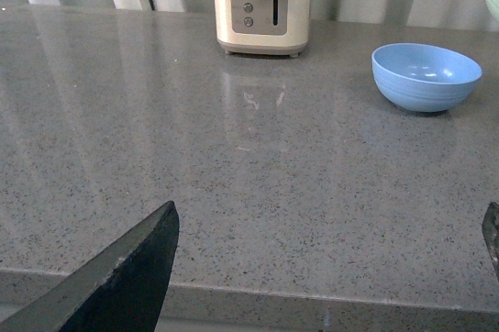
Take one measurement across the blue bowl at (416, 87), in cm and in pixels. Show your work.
True size ≈ 11.5 cm
Edge pixels: (373, 73), (476, 83)
Size in the image = √((476 − 373)² + (83 − 73)²) = 103 px
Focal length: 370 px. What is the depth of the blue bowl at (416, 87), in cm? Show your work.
Distance = focal length × true size ÷ size in the image = 370 × 11.5 ÷ 103 = 41.3 cm
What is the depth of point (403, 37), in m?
0.74
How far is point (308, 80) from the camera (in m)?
0.53
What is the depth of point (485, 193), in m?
0.33
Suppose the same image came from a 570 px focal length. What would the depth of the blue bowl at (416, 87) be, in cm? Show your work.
Distance = focal length × true size ÷ size in the image = 570 × 11.5 ÷ 103 = 63.6 cm
